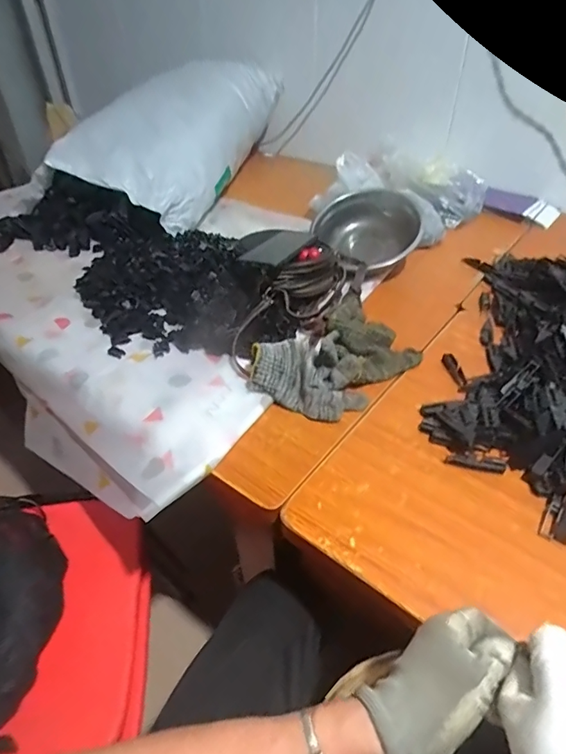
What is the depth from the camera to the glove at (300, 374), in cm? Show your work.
Edges: (253, 345), (366, 406)
Actual size across the line of sight ≈ 17.1 cm
Size in pixels = √((366 - 253)² + (406 - 345)²) = 128 px
Focal length ≈ 470 px
Distance from the camera = focal length × actual size / size in pixels = 470 × 17.1 / 128 = 62.8 cm
